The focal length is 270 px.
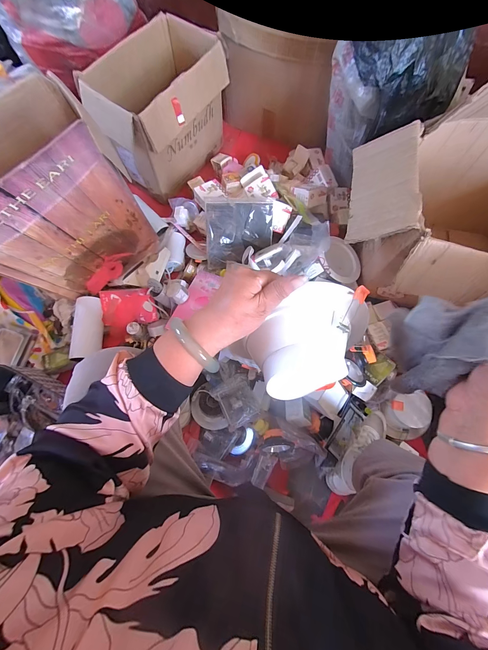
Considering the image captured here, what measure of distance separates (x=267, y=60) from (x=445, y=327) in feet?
3.090

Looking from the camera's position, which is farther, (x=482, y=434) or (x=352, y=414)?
(x=352, y=414)

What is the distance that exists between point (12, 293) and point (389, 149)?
1064 mm

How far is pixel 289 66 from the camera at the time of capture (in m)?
0.795

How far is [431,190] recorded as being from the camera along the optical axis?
2.792 feet

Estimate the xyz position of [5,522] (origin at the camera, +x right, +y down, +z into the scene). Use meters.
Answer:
(-0.164, 0.136, 0.186)

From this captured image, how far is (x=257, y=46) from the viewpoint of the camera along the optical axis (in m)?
0.766

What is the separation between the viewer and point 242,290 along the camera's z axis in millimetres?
274

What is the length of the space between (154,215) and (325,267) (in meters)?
0.552

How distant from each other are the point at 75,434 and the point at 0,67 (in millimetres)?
1140

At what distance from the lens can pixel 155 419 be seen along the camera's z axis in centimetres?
28.5

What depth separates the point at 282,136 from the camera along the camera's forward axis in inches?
40.98

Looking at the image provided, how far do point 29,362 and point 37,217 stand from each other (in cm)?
50.9

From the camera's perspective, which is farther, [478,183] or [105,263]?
[478,183]

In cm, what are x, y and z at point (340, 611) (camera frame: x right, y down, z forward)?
(9.7, 28.8, 27.4)

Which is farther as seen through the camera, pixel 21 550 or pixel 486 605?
pixel 486 605

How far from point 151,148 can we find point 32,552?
871 mm

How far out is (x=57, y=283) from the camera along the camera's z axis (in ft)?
2.196

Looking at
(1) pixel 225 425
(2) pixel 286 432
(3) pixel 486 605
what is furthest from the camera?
(1) pixel 225 425

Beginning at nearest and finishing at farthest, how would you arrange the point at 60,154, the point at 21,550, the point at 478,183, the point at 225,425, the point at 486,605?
the point at 21,550, the point at 486,605, the point at 60,154, the point at 225,425, the point at 478,183

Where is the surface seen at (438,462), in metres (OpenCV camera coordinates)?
(0.201, 0.142, 0.281)

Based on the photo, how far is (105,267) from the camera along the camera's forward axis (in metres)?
0.743

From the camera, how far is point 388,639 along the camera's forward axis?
0.762ft
